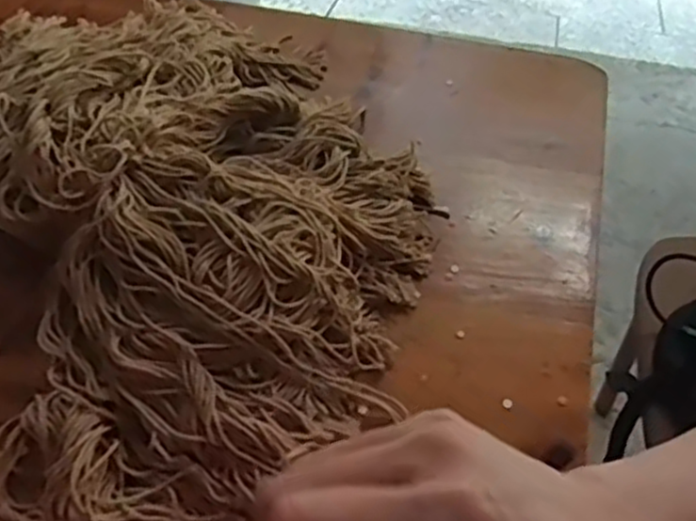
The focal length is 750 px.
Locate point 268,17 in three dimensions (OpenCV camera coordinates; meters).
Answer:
(-0.063, -0.197, 0.601)

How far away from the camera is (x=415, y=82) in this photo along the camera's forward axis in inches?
21.77

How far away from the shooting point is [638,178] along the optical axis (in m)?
1.379

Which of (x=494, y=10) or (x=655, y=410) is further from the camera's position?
(x=494, y=10)

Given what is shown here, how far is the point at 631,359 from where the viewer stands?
0.730m

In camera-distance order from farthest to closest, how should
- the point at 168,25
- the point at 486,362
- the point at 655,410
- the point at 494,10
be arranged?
the point at 494,10 > the point at 655,410 > the point at 168,25 > the point at 486,362

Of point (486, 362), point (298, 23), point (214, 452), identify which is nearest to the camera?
point (214, 452)

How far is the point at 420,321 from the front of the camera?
0.432 m

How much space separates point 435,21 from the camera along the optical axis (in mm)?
1859

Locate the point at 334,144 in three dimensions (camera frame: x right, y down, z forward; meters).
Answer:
(-0.008, -0.074, 0.476)

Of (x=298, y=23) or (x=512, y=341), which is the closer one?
(x=512, y=341)

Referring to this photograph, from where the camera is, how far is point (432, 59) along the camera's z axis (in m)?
0.561

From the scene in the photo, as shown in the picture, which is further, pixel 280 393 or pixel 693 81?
pixel 693 81

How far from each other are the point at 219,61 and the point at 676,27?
5.755 feet

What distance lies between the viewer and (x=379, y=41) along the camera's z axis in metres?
0.590

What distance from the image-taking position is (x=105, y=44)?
0.498 m

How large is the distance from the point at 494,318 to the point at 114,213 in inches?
8.54

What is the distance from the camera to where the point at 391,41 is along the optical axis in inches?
22.98

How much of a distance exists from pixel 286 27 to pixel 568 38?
4.757 feet

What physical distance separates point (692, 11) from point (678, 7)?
0.135 feet

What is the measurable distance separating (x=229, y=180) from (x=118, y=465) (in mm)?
154

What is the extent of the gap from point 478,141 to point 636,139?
1063 mm

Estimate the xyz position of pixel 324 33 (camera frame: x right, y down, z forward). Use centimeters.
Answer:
(-1.8, -18.2, 59.1)
